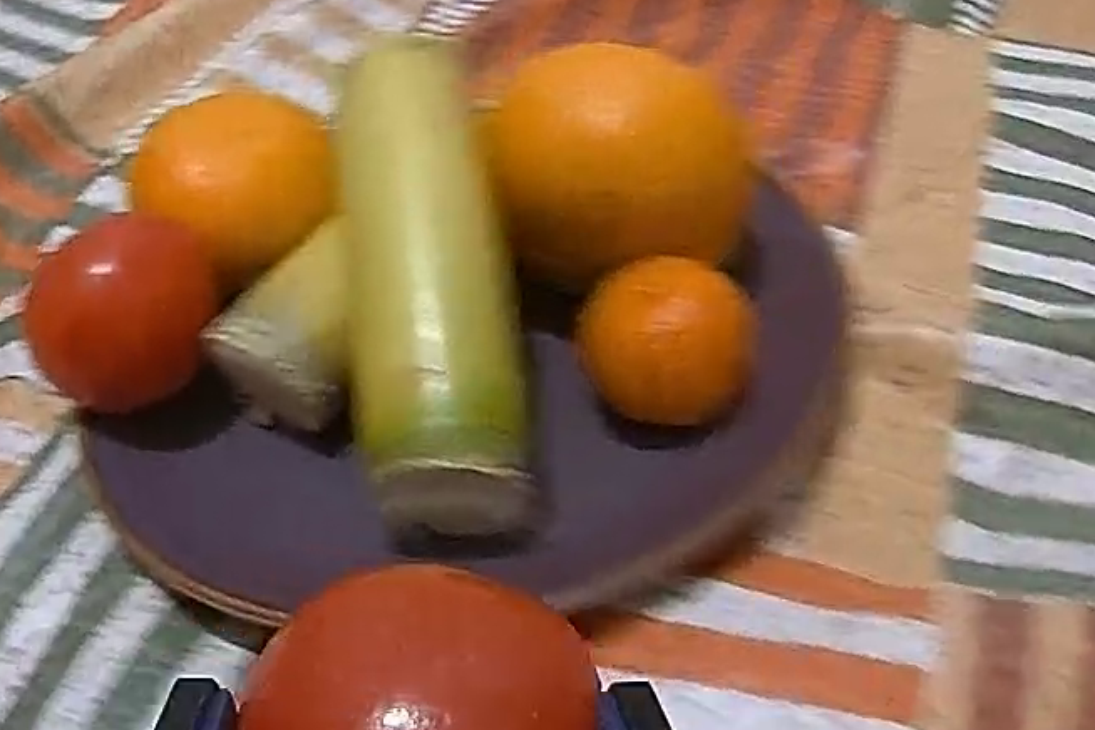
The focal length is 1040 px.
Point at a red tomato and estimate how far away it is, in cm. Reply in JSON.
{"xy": [121, 312], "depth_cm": 22.9}
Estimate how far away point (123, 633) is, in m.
0.22
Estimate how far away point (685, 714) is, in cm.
18.1
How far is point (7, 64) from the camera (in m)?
0.43
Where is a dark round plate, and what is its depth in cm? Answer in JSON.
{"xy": [787, 375], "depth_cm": 21.5}
